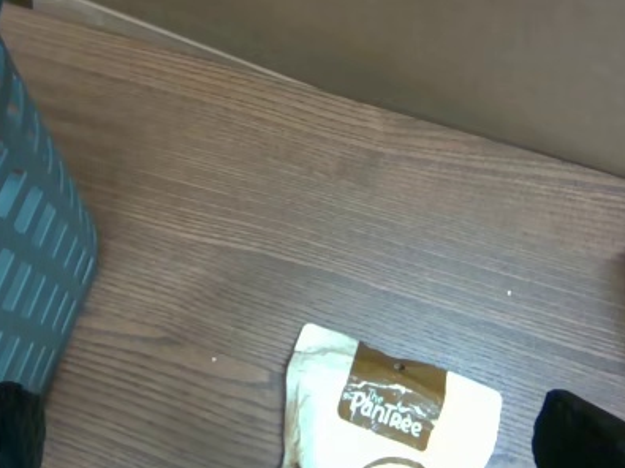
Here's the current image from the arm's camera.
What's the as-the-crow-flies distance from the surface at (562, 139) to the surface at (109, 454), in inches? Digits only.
17.7
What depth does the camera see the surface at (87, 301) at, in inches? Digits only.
15.7
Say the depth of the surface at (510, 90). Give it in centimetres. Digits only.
43.2
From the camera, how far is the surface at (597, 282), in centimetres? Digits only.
43.3
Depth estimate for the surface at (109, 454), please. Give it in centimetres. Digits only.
36.1
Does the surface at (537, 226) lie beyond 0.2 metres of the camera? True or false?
true
